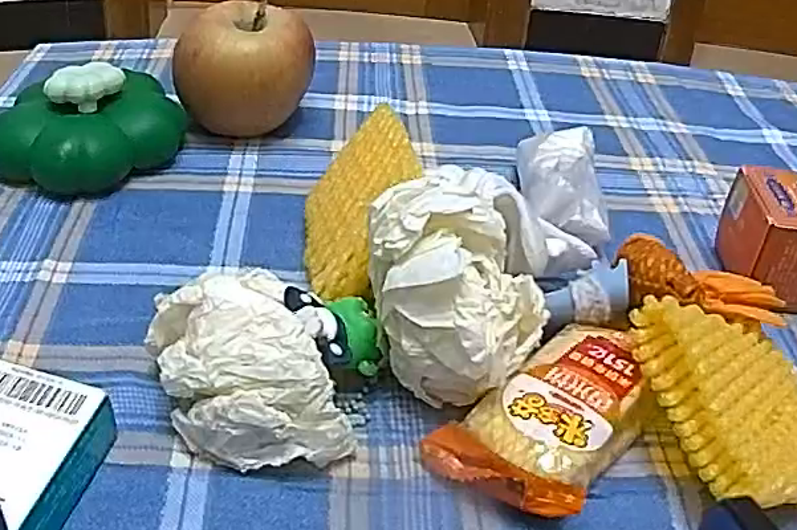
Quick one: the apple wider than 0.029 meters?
yes

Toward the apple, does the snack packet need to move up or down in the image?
up

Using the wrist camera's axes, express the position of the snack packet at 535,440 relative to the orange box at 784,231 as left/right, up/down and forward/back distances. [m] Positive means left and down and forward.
(0.116, 0.063, -0.064)

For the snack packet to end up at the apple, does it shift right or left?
left

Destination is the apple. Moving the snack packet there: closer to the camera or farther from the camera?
farther

